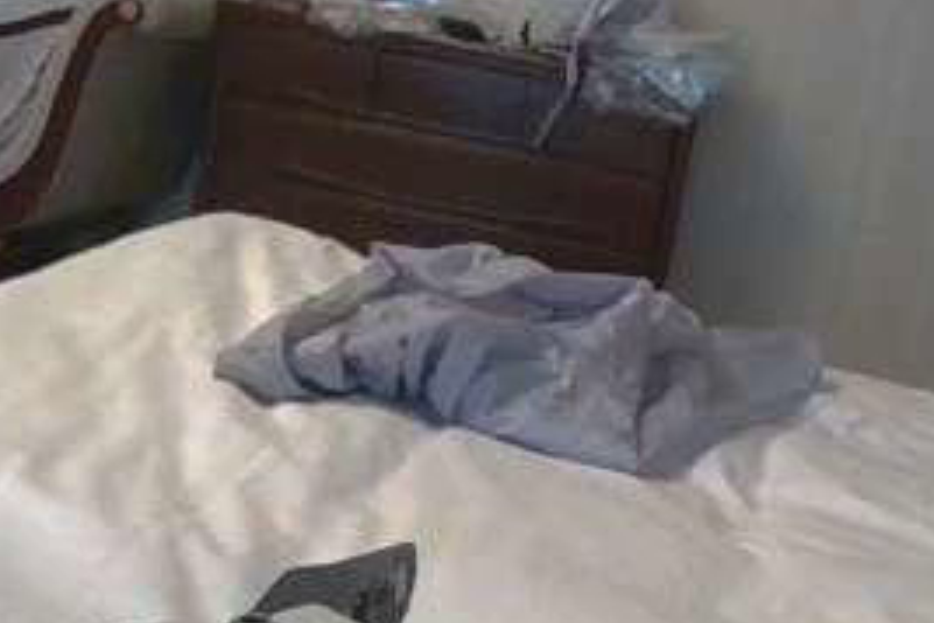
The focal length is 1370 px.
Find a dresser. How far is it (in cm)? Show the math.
Location: (362, 141)
Endpoints: (213, 107), (681, 194)
Size in pixels = √((681 − 213)² + (194 − 107)²) = 476 px
True size ≈ 112.9 cm
Distance = focal length × true size ÷ size in pixels = 1370 × 112.9 ÷ 476 = 324.9 cm
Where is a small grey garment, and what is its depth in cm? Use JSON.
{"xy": [589, 369], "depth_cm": 123.9}
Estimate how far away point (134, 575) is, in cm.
75.9
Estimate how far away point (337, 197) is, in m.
3.253
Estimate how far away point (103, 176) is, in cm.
327.5
